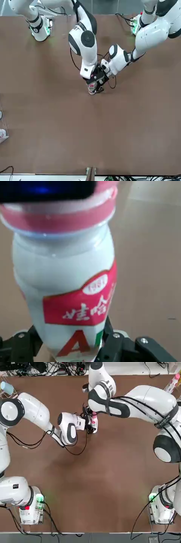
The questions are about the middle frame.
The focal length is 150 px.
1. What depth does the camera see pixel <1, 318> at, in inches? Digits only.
8.1
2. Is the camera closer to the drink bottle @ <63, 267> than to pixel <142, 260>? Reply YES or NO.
YES.
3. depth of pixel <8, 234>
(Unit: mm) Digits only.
336
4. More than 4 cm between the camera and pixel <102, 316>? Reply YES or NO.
YES.
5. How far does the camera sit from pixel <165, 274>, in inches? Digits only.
10.5
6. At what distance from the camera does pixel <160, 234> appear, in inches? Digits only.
13.6
